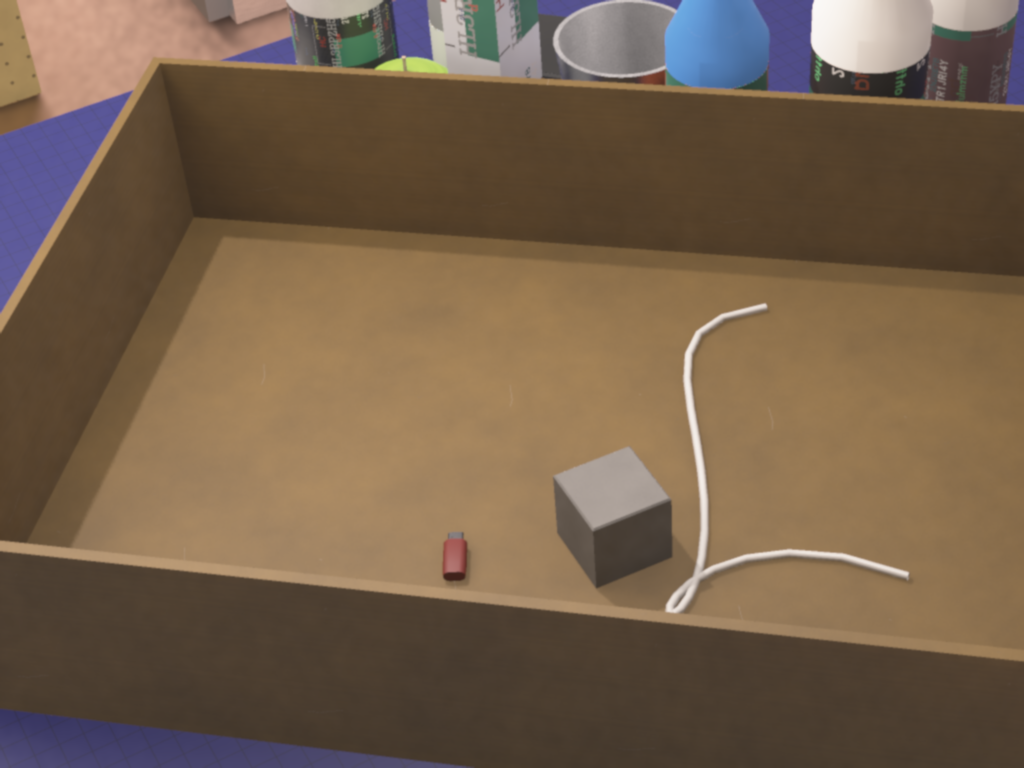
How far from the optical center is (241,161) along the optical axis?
1213mm

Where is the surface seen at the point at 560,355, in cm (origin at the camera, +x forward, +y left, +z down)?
(113.0, -2.8, -1.7)

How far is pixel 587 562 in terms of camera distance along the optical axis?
99.3 cm

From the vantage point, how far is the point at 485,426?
1090mm

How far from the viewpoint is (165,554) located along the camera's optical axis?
1034 mm

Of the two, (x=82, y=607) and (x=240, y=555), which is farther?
(x=240, y=555)

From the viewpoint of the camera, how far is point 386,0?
4.147 feet

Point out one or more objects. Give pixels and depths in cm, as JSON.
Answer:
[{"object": "block", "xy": [613, 516], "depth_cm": 97.1}]

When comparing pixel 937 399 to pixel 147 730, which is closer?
pixel 147 730

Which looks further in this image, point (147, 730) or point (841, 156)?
point (841, 156)

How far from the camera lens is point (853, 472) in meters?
1.04

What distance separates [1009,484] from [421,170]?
401mm

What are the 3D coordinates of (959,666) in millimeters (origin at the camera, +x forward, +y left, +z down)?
(806, -185, 117)

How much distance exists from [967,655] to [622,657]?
5.76 inches

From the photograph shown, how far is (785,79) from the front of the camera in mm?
1329

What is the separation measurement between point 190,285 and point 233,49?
152.7cm

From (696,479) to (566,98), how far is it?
0.24 metres

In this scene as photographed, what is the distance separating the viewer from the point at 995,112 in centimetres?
108.2
